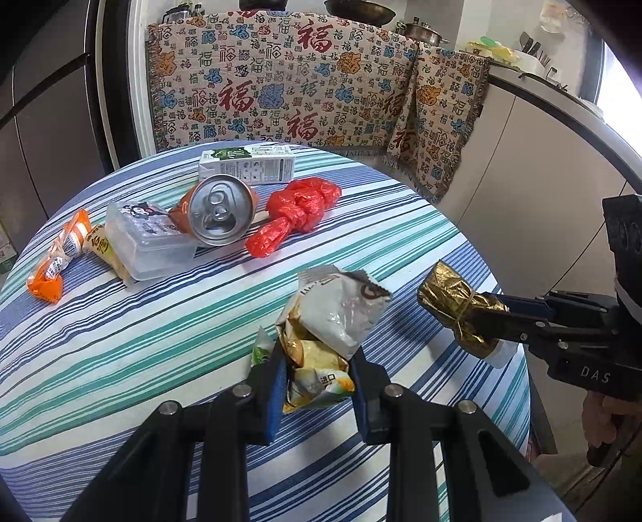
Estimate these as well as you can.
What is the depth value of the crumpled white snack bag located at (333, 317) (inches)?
The camera is 3.8 inches from the crumpled white snack bag located at (333, 317).
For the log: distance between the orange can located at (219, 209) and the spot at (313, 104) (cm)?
About 79.6 centimeters.
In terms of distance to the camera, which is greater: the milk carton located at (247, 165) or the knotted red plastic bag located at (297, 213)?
The milk carton is more distant.
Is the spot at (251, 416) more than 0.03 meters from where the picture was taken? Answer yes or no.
yes
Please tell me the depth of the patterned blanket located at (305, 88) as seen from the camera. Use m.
About 0.669 meters.
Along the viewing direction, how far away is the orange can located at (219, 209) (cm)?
It's roughly 16.7 centimeters from the lens.
